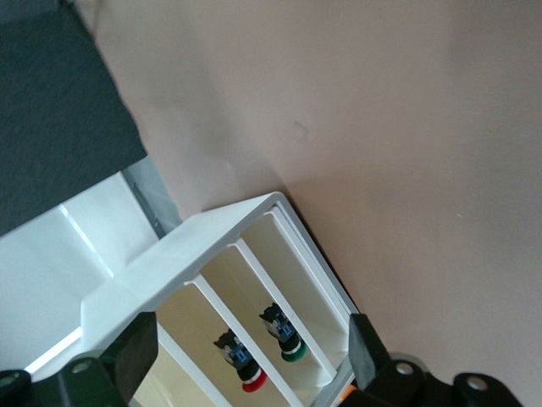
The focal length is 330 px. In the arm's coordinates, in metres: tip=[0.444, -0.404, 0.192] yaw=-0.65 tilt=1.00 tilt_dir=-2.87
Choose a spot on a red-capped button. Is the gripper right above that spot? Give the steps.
Red-capped button: pixel (246, 373)
Where the gripper would land: (427, 150)
Gap right in the picture: about -0.066 m
Gap up in the picture: about -0.296 m
Picture right, in the arm's axes = (cos(yaw), sin(yaw)) = (cos(-0.65), sin(-0.65)) = (0.796, -0.605)
Picture up, in the arm's axes = (-sin(yaw), cos(yaw)) = (0.605, 0.796)
Move = gap right * picture right + gap up * picture up = -0.066 * (0.796, -0.605) + (-0.296) * (0.605, 0.796) = (-0.232, -0.196) m
Target = tip + move = (0.444, -0.404) + (-0.232, -0.196) = (0.212, -0.600) m
Distance to move = sqrt((-0.232)^2 + (-0.196)^2) = 0.304 m
Lined up (within 0.02 m)? 0.304 >= 0.02, so no
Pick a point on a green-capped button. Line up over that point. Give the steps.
Green-capped button: pixel (288, 346)
Where the gripper would land: (427, 150)
Gap right in the picture: about -0.049 m
Gap up in the picture: about -0.296 m
Picture right, in the arm's axes = (cos(yaw), sin(yaw)) = (cos(-0.65), sin(-0.65)) = (0.796, -0.605)
Picture up, in the arm's axes = (-sin(yaw), cos(yaw)) = (0.605, 0.796)
Move = gap right * picture right + gap up * picture up = -0.049 * (0.796, -0.605) + (-0.296) * (0.605, 0.796) = (-0.218, -0.206) m
Target = tip + move = (0.444, -0.404) + (-0.218, -0.206) = (0.226, -0.610) m
Distance to move = sqrt((-0.218)^2 + (-0.206)^2) = 0.300 m
Lined up already (within 0.02 m)? 0.300 >= 0.02, so no
